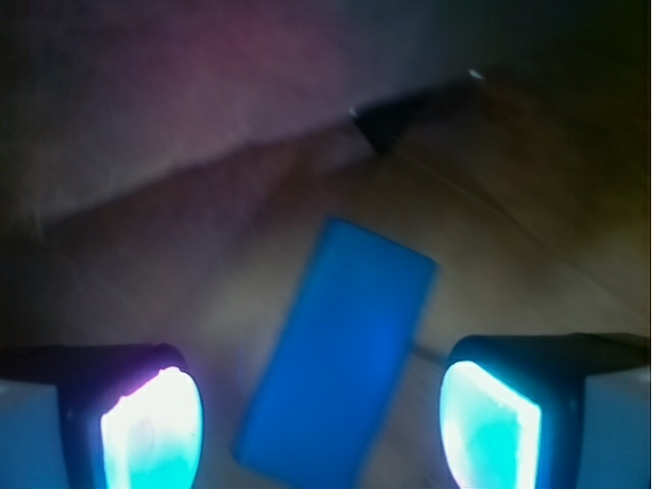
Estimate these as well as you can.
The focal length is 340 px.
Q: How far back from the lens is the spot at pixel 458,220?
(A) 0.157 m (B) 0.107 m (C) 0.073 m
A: (B) 0.107 m
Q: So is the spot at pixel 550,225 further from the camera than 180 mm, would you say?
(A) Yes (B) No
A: (B) No
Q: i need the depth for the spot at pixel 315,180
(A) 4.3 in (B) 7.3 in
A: (A) 4.3 in
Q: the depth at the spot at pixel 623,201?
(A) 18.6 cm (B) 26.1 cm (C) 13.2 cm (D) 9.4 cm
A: (D) 9.4 cm
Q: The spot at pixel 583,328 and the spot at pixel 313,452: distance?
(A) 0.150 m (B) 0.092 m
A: (B) 0.092 m
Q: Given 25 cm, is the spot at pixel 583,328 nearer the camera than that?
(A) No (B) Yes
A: (B) Yes
